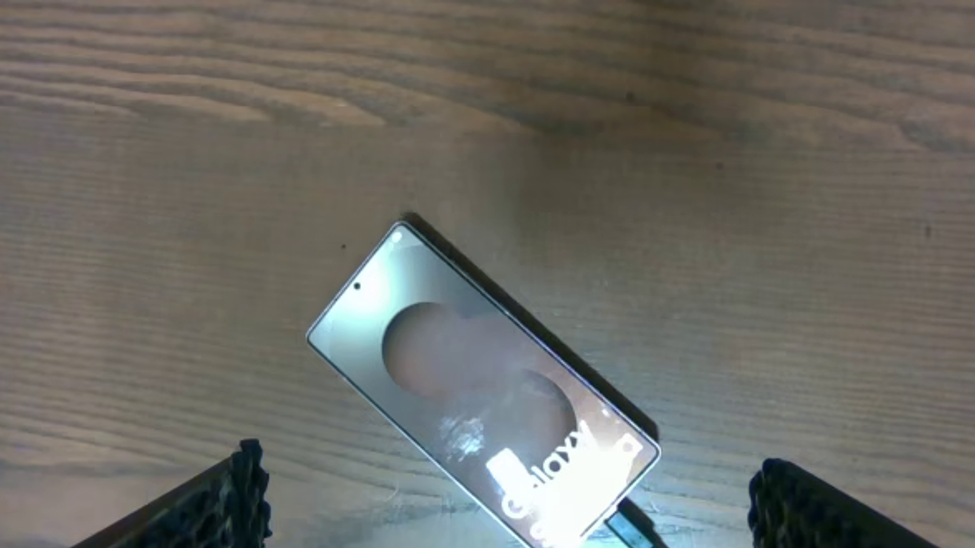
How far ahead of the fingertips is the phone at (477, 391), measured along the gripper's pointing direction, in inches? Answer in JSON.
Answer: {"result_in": 5.4}
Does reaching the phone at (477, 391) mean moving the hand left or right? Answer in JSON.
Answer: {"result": "left"}
